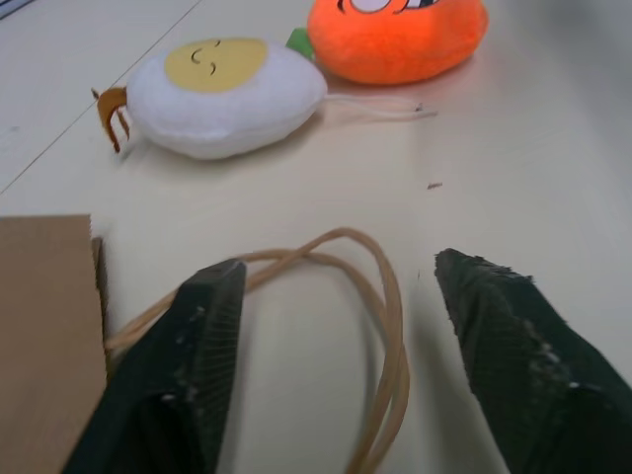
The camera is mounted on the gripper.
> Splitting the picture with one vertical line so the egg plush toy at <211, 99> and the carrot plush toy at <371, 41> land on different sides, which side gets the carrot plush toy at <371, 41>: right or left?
right
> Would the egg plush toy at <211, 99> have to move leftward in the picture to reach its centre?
no
